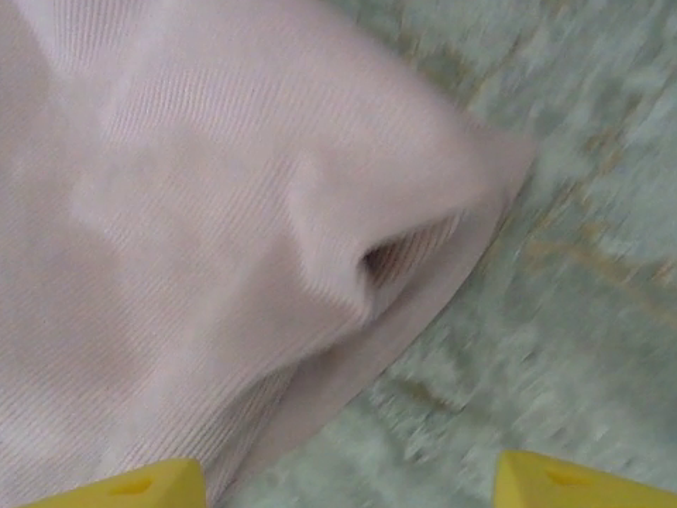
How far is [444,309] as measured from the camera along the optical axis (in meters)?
0.157

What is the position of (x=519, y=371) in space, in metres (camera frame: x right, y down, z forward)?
(0.050, 0.033, 0.151)

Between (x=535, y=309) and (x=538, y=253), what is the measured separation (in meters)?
0.016

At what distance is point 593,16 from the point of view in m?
0.163

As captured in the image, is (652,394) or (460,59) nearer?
(652,394)

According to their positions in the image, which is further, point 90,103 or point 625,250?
point 90,103

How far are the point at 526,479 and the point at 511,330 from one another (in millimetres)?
78

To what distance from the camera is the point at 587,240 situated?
15.3 centimetres

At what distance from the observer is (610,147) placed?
15.7 centimetres

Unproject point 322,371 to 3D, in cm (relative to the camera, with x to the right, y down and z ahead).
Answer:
(-0.5, 3.4, 15.9)

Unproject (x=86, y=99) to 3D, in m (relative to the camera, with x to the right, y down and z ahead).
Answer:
(-0.080, -0.049, 0.176)

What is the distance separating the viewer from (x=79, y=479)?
0.152 m

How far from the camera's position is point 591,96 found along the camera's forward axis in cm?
16.0

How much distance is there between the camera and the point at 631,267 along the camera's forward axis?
15.0 centimetres

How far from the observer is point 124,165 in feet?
0.555

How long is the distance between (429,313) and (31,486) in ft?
0.402

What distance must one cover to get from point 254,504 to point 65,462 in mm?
54

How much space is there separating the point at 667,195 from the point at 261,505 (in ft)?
0.474

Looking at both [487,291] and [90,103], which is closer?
[487,291]

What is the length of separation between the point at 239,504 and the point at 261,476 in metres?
0.011

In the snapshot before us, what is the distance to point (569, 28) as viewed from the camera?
16.4 cm
